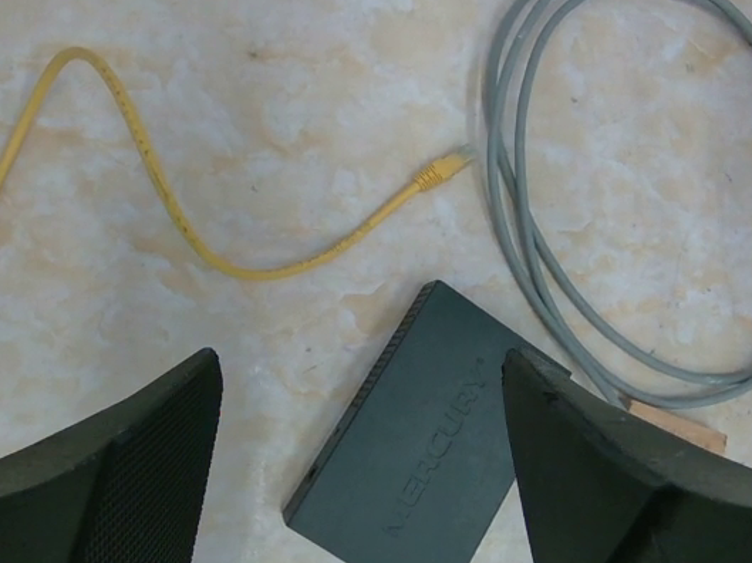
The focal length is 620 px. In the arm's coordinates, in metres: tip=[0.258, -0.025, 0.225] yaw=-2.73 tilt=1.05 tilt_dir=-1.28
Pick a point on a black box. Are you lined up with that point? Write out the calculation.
Black box: at (395, 499)
Going straight down, the gripper lands at: (283, 379)
Gap right in the image ≈ 0.061 m
Gap up in the image ≈ -0.065 m
Image right, in the arm's axes = (cos(yaw), sin(yaw)) = (cos(-2.73), sin(-2.73)) = (-0.916, -0.400)
Image up, in the arm's axes = (-sin(yaw), cos(yaw)) = (0.400, -0.916)
Move = gap right · image right + gap up · image up = 0.061 · (-0.916, -0.400) + (-0.065) · (0.400, -0.916) = (-0.082, 0.035) m
Target = tip + move = (0.258, -0.025) + (-0.082, 0.035) = (0.176, 0.010) m
Distance to move = √((-0.082)² + 0.035²) = 0.089 m
Lined up (within 0.02 m)? 0.089 ≥ 0.02, so no
